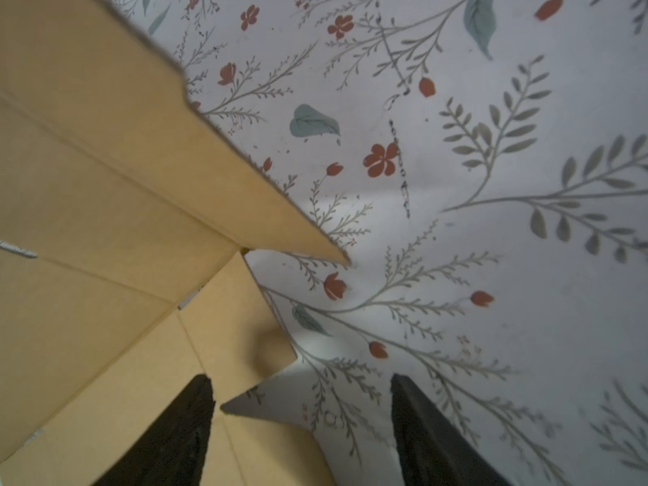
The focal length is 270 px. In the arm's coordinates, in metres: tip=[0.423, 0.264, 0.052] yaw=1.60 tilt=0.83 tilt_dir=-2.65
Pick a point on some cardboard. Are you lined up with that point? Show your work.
Cardboard: at (68, 156)
Where the gripper would land, going straight down: (335, 375)
Gap right in the picture ≈ -0.045 m
Gap up in the picture ≈ 0.065 m
Picture right, in the arm's axes = (cos(yaw), sin(yaw)) = (cos(1.60), sin(1.60)) = (-0.029, 1.000)
Picture up, in the arm's axes = (-sin(yaw), cos(yaw)) = (-1.000, -0.029)
Move = gap right * picture right + gap up * picture up = -0.045 * (-0.029, 1.000) + 0.065 * (-1.000, -0.029) = (-0.064, -0.047) m
New position = tip + move = (0.423, 0.264) + (-0.064, -0.047) = (0.359, 0.217) m
Distance to move = sqrt((-0.064)^2 + (-0.047)^2) = 0.079 m
Lined up (within 0.02 m)? 0.079 >= 0.02, so no
